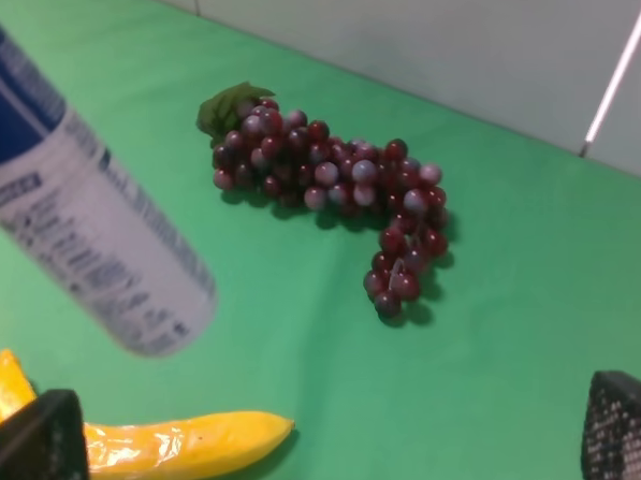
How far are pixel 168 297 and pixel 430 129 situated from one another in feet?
1.277

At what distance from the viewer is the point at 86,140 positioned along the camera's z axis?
0.179 metres

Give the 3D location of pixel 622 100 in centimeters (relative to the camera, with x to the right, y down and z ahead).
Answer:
(22.1, -10.2, 48.4)

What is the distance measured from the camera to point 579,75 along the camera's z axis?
0.487 meters

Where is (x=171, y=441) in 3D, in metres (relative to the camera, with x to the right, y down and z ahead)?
(-0.081, 0.110, 0.353)

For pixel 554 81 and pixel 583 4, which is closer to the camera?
pixel 583 4

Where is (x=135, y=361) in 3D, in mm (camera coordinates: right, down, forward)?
(-117, 77, 410)

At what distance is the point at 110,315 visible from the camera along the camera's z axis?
0.654 feet

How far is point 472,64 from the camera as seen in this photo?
524mm

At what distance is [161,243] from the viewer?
7.90 inches

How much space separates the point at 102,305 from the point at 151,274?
1.7 cm

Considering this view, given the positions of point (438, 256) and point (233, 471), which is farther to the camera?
point (438, 256)

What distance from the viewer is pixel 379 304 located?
1.399 ft

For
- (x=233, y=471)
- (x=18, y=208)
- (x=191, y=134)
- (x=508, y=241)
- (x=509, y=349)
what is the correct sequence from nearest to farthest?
(x=18, y=208)
(x=233, y=471)
(x=509, y=349)
(x=508, y=241)
(x=191, y=134)

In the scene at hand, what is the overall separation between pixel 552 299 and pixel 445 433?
5.09 inches

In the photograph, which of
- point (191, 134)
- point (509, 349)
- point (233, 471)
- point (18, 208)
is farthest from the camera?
point (191, 134)

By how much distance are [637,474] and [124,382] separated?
1.126 ft

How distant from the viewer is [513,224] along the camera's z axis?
489 millimetres

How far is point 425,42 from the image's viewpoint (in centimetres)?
53.1

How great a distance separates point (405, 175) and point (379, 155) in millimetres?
29

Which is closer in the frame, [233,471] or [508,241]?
[233,471]

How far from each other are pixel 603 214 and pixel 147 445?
0.366m

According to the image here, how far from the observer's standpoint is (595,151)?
1.724 feet
